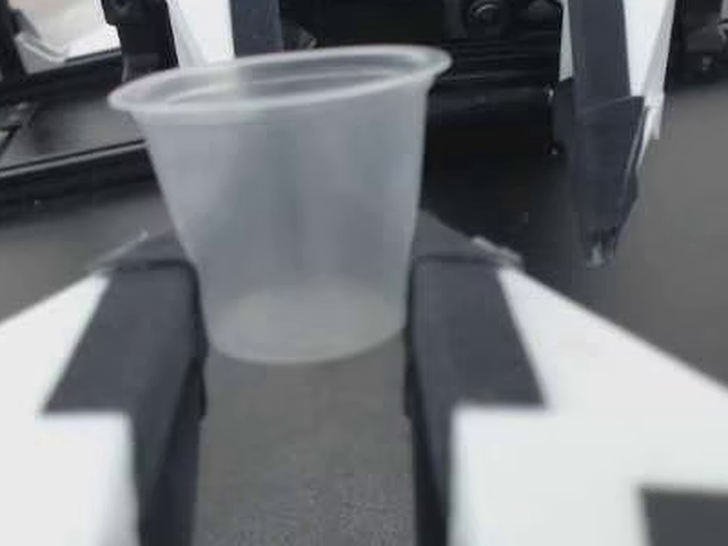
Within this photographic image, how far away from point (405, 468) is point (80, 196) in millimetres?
346

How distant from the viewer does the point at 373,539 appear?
37.8 cm

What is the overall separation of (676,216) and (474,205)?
0.311 feet

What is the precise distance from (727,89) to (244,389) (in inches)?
12.16

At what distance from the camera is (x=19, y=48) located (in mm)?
850

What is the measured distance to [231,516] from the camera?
402 millimetres

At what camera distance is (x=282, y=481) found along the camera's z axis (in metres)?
0.41

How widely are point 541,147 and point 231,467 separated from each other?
25.8 cm

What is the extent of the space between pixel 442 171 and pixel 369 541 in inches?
10.38

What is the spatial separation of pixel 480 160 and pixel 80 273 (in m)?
0.21

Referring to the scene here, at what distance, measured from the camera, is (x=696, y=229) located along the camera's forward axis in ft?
1.64

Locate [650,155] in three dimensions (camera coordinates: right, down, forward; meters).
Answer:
(0.138, -0.057, 0.567)

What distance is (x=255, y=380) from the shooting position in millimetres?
471

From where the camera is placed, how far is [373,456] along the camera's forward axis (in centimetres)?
41.4

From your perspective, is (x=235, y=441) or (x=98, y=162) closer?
(x=235, y=441)

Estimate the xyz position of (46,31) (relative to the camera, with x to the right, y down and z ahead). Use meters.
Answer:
(-0.246, -0.188, 0.882)

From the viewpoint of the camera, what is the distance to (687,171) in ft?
1.79

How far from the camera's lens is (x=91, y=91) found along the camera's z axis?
835 millimetres

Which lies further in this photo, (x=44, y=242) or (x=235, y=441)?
(x=44, y=242)

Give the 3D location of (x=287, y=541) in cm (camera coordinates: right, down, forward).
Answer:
(-2.5, 8.9, 38.5)

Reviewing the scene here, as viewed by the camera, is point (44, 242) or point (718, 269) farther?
point (44, 242)
